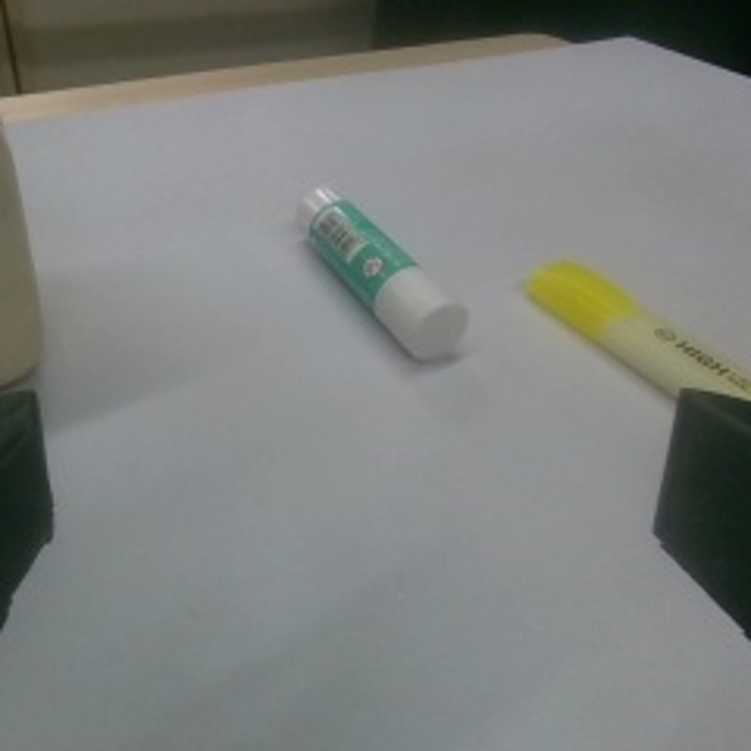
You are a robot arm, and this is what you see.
- Held up as a printed transparency and seen from its reverse side, which side of the glue stick located at (424, 320) would the highlighter located at (577, 295) be on, left or right?
= left
- Of two statements, 'the highlighter located at (577, 295) is left of the centre' and 'the highlighter located at (577, 295) is right of the centre', which is true, the first or the second?
= the second
